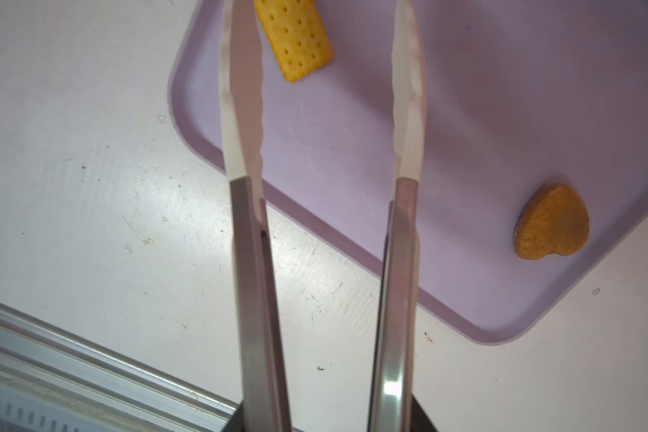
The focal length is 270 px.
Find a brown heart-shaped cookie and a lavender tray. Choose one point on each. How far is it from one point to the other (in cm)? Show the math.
Brown heart-shaped cookie: pixel (552, 226), depth: about 19.5 cm
Lavender tray: pixel (579, 92), depth: about 17.8 cm
Difference across the image: about 8.3 cm
Depth difference = 19.5 - 17.8 = 1.7 cm
Straight-line distance = sqrt(difference across the image^2 + depth difference^2) = sqrt(8.3^2 + 1.7^2) = 8.5 cm
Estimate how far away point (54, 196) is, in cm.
20.4
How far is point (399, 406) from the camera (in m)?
0.076
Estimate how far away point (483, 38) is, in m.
0.168
